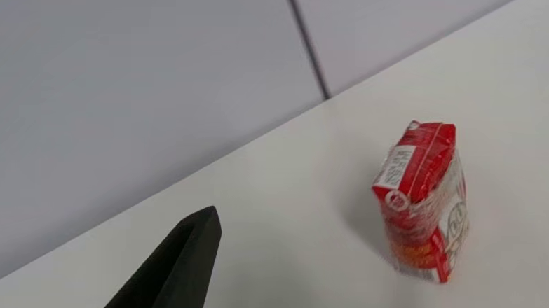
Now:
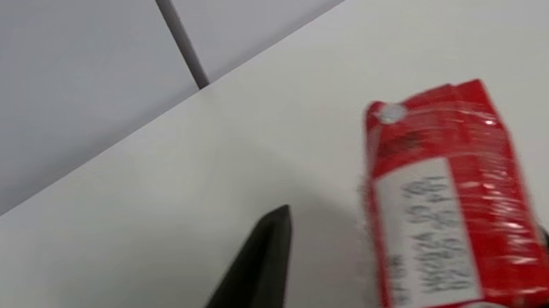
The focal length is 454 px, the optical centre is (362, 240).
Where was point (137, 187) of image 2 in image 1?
[274, 158]
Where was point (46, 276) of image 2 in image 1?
[224, 200]
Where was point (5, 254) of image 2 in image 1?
[205, 187]
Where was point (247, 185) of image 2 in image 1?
[334, 163]
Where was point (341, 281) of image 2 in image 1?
[375, 219]
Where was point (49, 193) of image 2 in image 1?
[228, 157]
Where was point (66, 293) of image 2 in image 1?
[234, 209]
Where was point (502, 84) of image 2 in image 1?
[501, 114]
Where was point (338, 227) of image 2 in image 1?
hidden
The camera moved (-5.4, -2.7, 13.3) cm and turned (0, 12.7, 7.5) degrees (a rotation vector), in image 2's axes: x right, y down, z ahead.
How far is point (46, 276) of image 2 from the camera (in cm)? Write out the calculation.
Same point in image 1: (224, 200)
Lens distortion: small
Corrected for the turn = (224, 200) rotated by (0, -12.7, -7.5) degrees = (100, 223)
Shift in x = 100 − 46 = 54 px
Pixels from centre = 100 − 362 = -262 px
Depth = (focal length × move right − pixels from centre × move ahead) ÷ shift = (454 × (-5.4) − (-262) × 13.3) ÷ 54 = (-2451.6 − (-3484.6)) ÷ 54 = 1033 ÷ 54 = 19.1 cm
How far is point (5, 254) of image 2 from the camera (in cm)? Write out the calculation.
Same point in image 1: (205, 187)
Lens distortion: small
Corrected for the turn = (205, 187) rotated by (0, -12.7, -7.5) degrees = (74, 211)
Shift in x = 74 − 5 = 69 px
Pixels from centre = 74 − 362 = -288 px
Depth = (focal length × move right − pixels from centre × move ahead) ÷ shift = (454 × (-5.4) − (-288) × 13.3) ÷ 69 = (-2451.6 − (-3830.4)) ÷ 69 = 1378.8 ÷ 69 = 20.0 cm
